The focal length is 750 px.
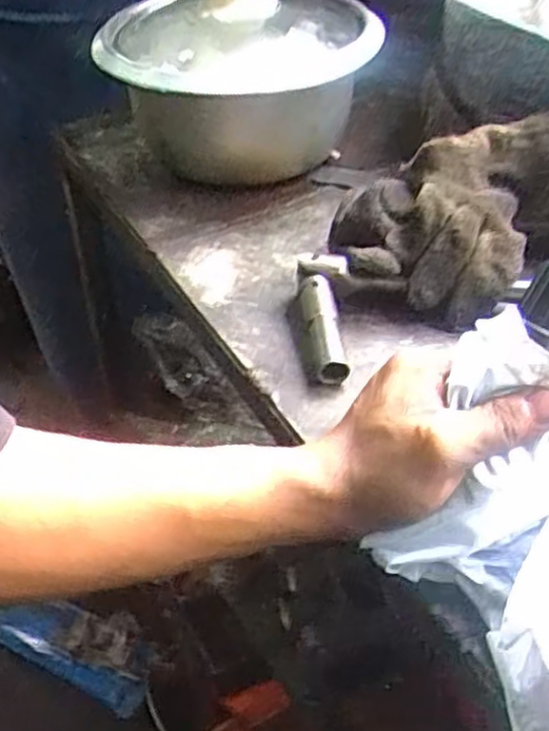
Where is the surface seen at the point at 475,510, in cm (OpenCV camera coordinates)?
(8.6, 6.3, 32.1)

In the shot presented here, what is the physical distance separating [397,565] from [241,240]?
31.0 centimetres

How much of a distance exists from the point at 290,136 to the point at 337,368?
0.24m

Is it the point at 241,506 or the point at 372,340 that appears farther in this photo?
the point at 372,340

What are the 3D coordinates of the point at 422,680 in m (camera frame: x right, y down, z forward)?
(0.121, 0.256, 0.598)

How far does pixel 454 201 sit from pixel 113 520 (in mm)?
297

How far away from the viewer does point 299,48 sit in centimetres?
63.8

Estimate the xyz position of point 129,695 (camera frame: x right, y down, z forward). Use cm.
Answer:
(-23.7, 54.1, 120.3)

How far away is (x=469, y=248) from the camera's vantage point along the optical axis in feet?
1.53

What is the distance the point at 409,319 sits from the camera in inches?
19.23

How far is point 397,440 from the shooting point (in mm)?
315

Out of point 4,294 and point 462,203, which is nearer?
point 462,203

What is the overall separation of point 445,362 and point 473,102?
0.36m

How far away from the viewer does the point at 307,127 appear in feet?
1.91

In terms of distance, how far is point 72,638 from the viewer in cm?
128.2

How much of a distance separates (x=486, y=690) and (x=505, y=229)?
0.35m

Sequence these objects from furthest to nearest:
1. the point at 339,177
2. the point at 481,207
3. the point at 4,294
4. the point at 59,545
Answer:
the point at 4,294, the point at 339,177, the point at 481,207, the point at 59,545

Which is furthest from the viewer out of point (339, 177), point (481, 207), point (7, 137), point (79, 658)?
point (79, 658)

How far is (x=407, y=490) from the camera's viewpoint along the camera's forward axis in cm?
31.4

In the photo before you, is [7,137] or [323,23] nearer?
[323,23]

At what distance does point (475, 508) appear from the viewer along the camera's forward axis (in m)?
0.32

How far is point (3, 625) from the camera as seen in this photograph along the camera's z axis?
1308 millimetres

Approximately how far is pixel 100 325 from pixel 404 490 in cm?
59.5
